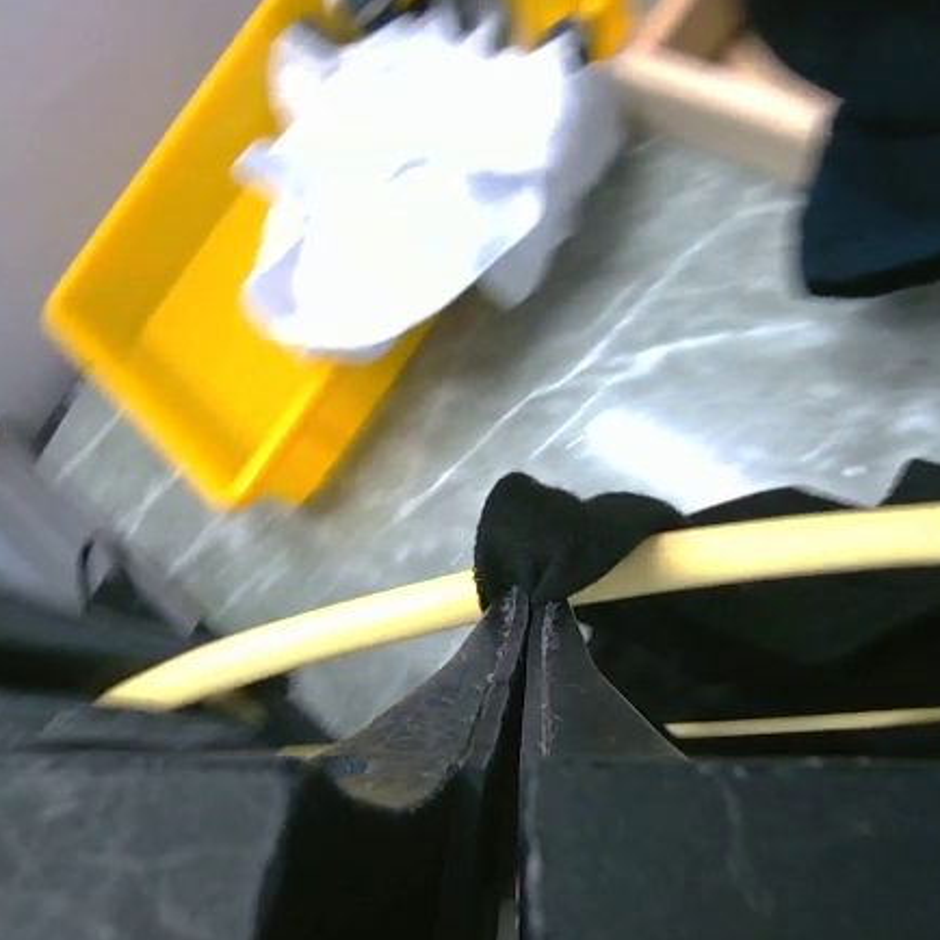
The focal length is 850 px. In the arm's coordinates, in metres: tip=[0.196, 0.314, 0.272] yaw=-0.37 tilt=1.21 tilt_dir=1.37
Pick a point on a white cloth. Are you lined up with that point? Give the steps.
White cloth: at (432, 165)
Going straight down, the gripper lands at: (774, 703)
Offset right in the image ≈ -0.135 m
Offset up in the image ≈ 0.254 m
Image right, in the arm's axes = (cos(yaw), sin(yaw)) = (cos(-0.37), sin(-0.37)) = (0.932, -0.362)
Image up, in the arm's axes = (-sin(yaw), cos(yaw)) = (0.362, 0.932)
Move = offset right × image right + offset up × image up = -0.135 × (0.932, -0.362) + 0.254 × (0.362, 0.932) = (-0.034, 0.286) m
Target = tip + move = (0.196, 0.314) + (-0.034, 0.286) = (0.162, 0.600) m
Length of the move = √((-0.034)² + 0.286²) = 0.288 m
Lined up (within 0.02 m)? 0.288 ≥ 0.02, so no
